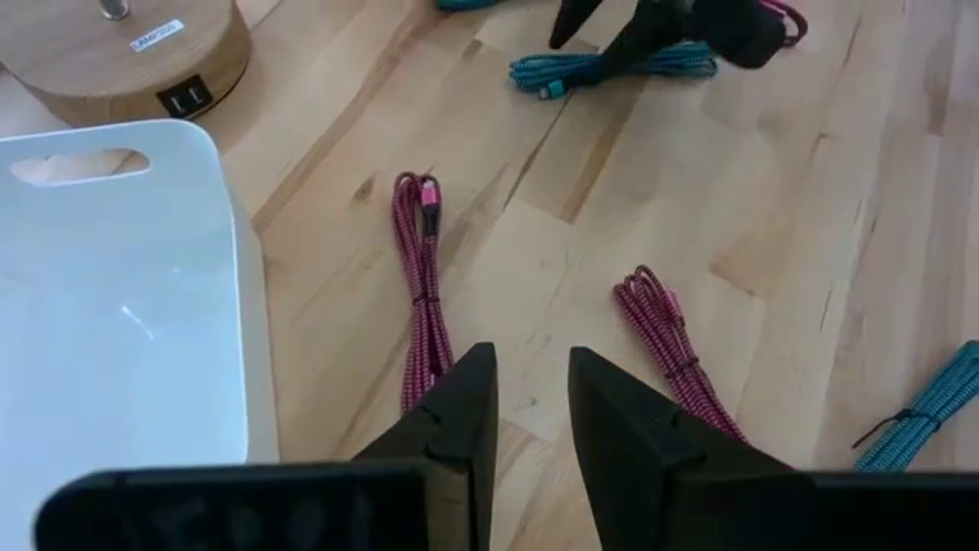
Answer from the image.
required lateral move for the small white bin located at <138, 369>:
left
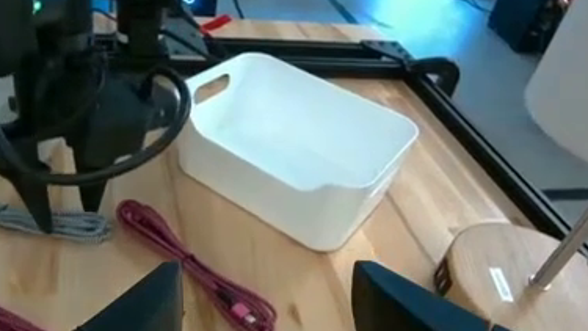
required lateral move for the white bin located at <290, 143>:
right
